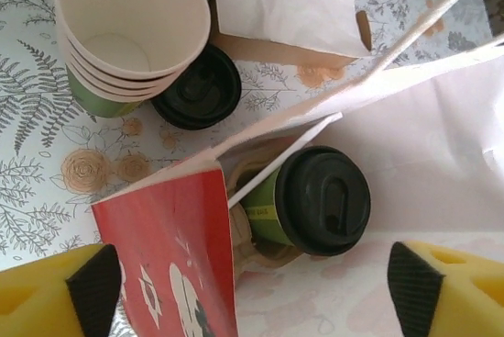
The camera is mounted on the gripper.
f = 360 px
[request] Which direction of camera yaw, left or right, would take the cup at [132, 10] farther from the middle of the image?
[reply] right
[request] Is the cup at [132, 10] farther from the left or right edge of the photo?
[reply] right
